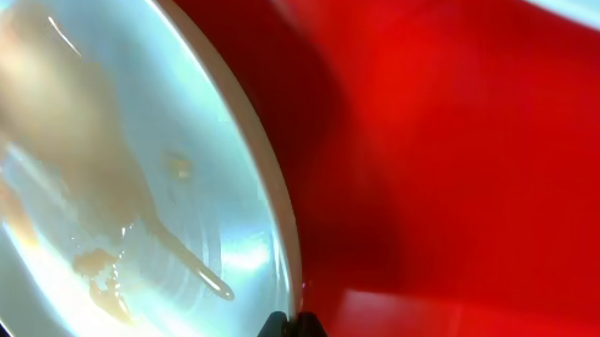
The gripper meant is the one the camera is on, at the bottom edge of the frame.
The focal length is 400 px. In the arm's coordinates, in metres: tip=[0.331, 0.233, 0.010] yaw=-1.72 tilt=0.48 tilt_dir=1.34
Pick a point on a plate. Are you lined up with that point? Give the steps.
Plate: at (88, 174)
Going straight down, the gripper lands at: (324, 287)
Offset right in the picture: about -0.085 m
Offset up in the picture: about 0.020 m
Picture right, in the arm's axes = (cos(yaw), sin(yaw)) = (cos(-1.72), sin(-1.72)) = (-0.149, -0.989)
Picture up, in the arm's axes = (-sin(yaw), cos(yaw)) = (0.989, -0.149)
Move = offset right * picture right + offset up * picture up = -0.085 * (-0.149, -0.989) + 0.020 * (0.989, -0.149) = (0.032, 0.081) m
Goal = tip + move = (0.331, 0.233) + (0.032, 0.081) = (0.363, 0.314) m
Length of the move = sqrt(0.032^2 + 0.081^2) = 0.087 m
Lined up (within 0.02 m)? 0.087 >= 0.02, so no
